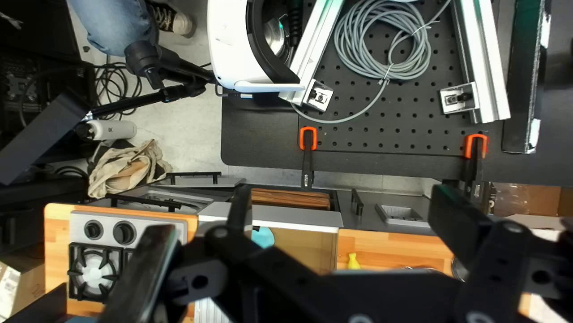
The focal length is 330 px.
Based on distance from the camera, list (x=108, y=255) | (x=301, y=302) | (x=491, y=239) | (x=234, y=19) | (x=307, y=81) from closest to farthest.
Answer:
(x=301, y=302) → (x=491, y=239) → (x=234, y=19) → (x=307, y=81) → (x=108, y=255)

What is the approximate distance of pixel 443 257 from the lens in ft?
2.297

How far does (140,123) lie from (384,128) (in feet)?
4.246

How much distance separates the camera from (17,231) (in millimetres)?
1191

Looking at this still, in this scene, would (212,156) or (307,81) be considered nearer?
(307,81)

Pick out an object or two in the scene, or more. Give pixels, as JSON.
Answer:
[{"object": "lid", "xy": [459, 270]}, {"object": "pot", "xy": [421, 268]}]

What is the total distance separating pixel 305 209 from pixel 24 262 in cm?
98.7

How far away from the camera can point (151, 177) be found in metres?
1.462

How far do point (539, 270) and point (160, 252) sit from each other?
12.6 cm

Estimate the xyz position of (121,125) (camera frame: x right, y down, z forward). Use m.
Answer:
(-0.730, -0.162, 1.450)

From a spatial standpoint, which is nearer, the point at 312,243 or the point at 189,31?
the point at 312,243

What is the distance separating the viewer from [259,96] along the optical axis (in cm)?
60.7

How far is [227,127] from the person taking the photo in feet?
2.057

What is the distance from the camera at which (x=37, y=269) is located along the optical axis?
109.3cm

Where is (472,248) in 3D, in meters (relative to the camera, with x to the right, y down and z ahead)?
(0.072, 0.033, 0.128)

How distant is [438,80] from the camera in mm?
554

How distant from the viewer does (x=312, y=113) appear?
592mm
